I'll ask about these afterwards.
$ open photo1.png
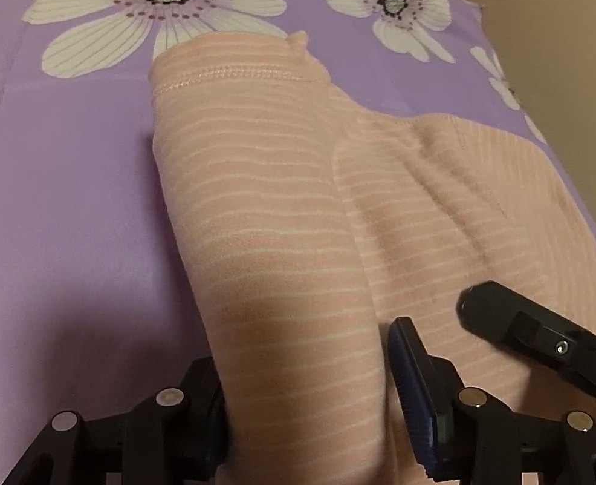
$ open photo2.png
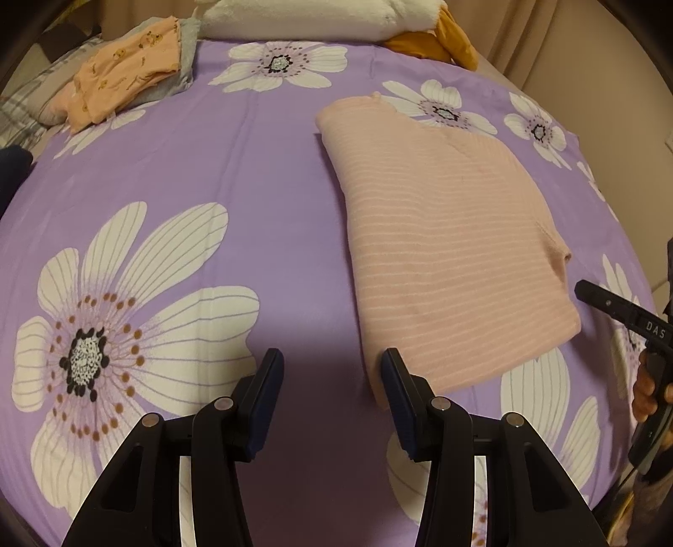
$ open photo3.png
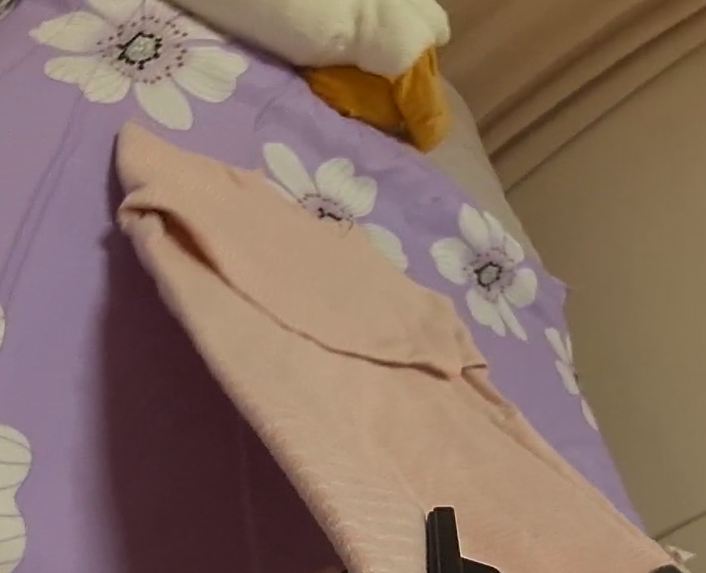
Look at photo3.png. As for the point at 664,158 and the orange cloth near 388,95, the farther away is the point at 664,158.
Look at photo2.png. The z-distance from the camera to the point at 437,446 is 63 mm.
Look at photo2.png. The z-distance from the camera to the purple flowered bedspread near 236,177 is 186 mm.
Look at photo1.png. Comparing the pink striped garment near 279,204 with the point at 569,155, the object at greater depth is the point at 569,155.
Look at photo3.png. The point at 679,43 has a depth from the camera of 1318 mm.
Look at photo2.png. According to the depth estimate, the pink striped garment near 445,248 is 145 mm from the camera.
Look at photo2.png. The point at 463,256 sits 145 mm from the camera.
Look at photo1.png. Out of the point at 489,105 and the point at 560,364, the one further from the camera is the point at 489,105.
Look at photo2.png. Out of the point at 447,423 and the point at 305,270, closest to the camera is the point at 447,423.
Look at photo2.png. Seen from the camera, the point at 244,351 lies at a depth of 125 mm.
